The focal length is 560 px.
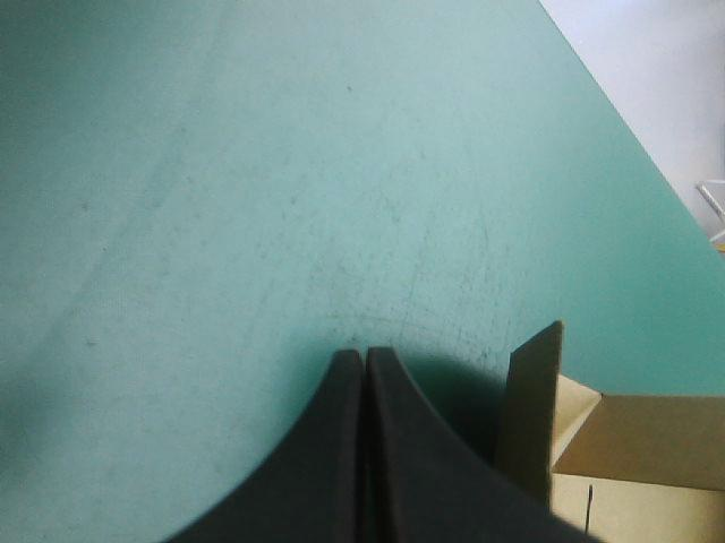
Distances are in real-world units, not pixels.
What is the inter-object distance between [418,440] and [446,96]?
35.3 centimetres

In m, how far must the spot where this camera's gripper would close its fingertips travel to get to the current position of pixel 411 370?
0.207

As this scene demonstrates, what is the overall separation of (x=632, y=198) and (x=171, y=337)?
530mm

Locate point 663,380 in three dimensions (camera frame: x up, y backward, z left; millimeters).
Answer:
(-135, -558, -301)

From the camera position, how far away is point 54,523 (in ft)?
0.622

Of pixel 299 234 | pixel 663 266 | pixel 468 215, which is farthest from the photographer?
pixel 663 266

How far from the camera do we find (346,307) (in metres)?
0.297

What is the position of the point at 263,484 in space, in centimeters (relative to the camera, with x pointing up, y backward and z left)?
(-3.0, -7.1, 1.2)

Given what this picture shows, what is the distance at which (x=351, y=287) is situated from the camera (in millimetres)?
303

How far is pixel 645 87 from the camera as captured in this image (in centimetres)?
264.0

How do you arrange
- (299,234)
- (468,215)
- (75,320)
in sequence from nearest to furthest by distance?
(75,320)
(299,234)
(468,215)

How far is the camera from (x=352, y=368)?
0.105m

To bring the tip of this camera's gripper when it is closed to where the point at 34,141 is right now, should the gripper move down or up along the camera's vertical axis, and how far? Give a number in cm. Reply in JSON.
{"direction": "up", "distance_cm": 6.9}

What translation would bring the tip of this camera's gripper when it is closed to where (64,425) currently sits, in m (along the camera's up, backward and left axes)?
(-0.032, -0.077, 0.104)

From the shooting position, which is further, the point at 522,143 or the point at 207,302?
the point at 522,143

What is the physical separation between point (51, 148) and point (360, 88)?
18.3 cm

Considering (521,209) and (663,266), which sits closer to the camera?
(521,209)

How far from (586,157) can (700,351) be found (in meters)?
0.286

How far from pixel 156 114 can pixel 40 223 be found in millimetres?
69

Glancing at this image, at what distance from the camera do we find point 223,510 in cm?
6.5

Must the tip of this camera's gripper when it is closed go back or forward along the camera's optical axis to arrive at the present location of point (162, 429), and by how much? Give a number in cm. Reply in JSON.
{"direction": "forward", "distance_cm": 10.0}

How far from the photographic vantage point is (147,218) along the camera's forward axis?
0.233 m

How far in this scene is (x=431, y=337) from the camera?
338 millimetres

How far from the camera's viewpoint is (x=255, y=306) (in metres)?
0.259

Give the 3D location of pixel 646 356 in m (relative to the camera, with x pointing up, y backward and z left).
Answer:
(-0.109, -0.543, -0.276)

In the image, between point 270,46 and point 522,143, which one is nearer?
point 270,46

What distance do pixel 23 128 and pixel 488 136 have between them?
1.043ft
